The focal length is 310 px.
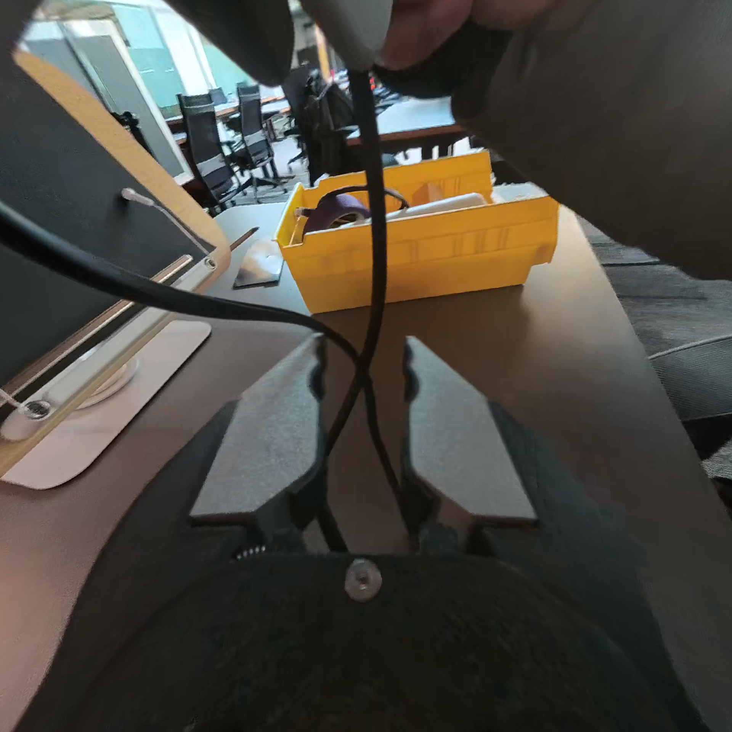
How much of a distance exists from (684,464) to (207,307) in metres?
0.285

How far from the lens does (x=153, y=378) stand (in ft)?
1.102

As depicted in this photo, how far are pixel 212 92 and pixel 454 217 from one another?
21.518ft

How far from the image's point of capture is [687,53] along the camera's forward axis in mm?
127

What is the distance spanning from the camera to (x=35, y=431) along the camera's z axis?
19.1 cm

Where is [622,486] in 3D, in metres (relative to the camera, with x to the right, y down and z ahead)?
(0.162, 0.076, 0.194)

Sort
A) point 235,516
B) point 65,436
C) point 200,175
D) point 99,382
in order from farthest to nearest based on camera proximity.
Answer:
point 200,175 → point 65,436 → point 99,382 → point 235,516

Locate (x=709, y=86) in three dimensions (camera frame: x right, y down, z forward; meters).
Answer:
(0.147, -0.120, 0.131)

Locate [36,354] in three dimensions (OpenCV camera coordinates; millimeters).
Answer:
(-221, -8, 206)

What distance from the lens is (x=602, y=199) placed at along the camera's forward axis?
0.588 feet

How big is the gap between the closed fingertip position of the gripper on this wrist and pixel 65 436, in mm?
329

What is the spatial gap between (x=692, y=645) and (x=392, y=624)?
19.9cm

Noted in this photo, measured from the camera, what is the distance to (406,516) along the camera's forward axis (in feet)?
0.593

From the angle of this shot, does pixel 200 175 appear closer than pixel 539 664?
No

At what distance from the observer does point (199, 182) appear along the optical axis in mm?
2338

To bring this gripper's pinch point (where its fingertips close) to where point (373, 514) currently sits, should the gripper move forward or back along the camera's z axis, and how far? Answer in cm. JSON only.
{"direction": "forward", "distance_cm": 5.2}

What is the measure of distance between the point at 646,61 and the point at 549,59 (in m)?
0.039

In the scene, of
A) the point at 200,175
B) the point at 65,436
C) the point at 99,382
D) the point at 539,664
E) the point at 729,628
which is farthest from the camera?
the point at 200,175

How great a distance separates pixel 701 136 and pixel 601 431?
174 mm

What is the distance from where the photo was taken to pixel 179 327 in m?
0.404

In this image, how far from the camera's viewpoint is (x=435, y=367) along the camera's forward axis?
109 millimetres

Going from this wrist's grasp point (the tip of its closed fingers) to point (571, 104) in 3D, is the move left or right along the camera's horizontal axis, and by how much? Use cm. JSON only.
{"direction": "right", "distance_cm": 9.7}

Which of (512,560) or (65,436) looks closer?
(512,560)

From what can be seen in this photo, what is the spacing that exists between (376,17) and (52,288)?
0.282 meters

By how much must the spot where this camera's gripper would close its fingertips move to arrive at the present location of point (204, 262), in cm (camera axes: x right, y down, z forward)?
(-16.3, -9.0, 15.9)

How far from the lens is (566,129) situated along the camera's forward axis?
0.502 feet

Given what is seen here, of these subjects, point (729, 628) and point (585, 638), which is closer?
point (585, 638)
